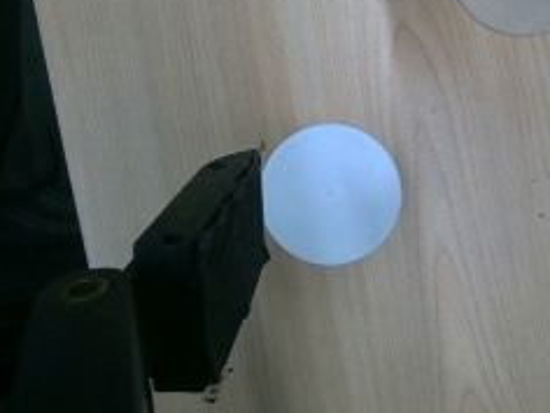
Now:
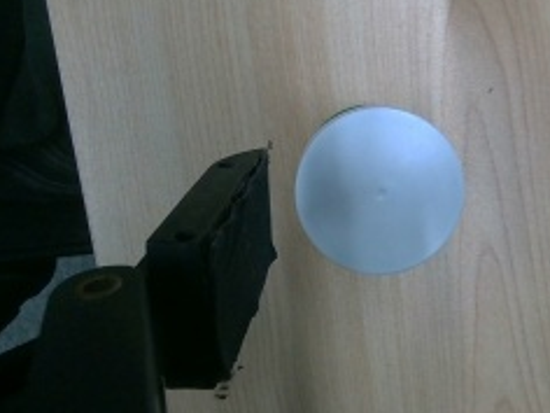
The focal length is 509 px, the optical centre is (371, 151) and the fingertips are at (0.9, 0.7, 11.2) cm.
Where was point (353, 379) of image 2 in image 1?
[329, 375]
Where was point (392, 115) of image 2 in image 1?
[343, 132]
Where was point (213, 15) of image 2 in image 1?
[189, 58]
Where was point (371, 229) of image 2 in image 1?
[328, 227]
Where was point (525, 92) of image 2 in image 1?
[464, 109]
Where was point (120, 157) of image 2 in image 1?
[111, 186]
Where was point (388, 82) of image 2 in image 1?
[344, 107]
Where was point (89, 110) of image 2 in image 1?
[83, 146]
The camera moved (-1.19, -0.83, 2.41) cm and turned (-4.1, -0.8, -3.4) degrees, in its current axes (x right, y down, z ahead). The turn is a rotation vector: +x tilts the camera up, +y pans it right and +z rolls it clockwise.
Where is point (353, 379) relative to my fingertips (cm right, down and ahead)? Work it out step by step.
Same point in image 1: (329, 375)
Lens distortion: small
Corrected for the turn = (329, 375) rotated by (4.1, 0.8, 3.4) degrees = (325, 330)
Shift in y = 330 − 379 = -49 px
Pixels from centre = 330 − 151 = 179 px
Depth = (focal length × move down − pixels from centre × move ahead) ÷ shift = (509 × (-0.83) − 179 × 2.41) ÷ (-49) = (-422.47 − 431.39) ÷ (-49) = -853.86 ÷ (-49) = 17.4 cm
Right of the camera = (x − centre x) × depth ÷ focal length = (353 − 371) × 17.4 ÷ 509 = -0.6 cm
Down from the camera = (y − centre y) × depth ÷ focal length = (379 − 151) × 17.4 ÷ 509 = 7.8 cm
Offset = (right, down, depth) − fingertips = (-0.6, 7.8, 17.4) − (0.9, 0.7, 11.2) = (-1.5, 7.1, 6.2) cm
Between the fingers? no
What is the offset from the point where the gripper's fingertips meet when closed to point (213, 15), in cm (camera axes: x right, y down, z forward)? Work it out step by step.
Same point in image 1: (189, 58)
Lens distortion: small
Corrected for the turn = (189, 58) rotated by (4.1, 0.8, 3.4) degrees = (201, 10)
Shift in x = 201 − 213 = -12 px
Pixels from centre = 201 − 371 = -170 px
Depth = (focal length × move right − pixels from centre × move ahead) ÷ shift = (509 × (-1.19) − (-170) × 2.41) ÷ (-12) = (-605.71 − (-409.7)) ÷ (-12) = -196.01 ÷ (-12) = 16.3 cm
Right of the camera = (x − centre x) × depth ÷ focal length = (213 − 371) × 16.3 ÷ 509 = -5.1 cm
Down from the camera = (y − centre y) × depth ÷ focal length = (15 − 151) × 16.3 ÷ 509 = -4.4 cm
Offset = (right, down, depth) − fingertips = (-5.1, -4.4, 16.3) − (0.9, 0.7, 11.2) = (-6.0, -5.1, 5.1) cm
Between the fingers? no
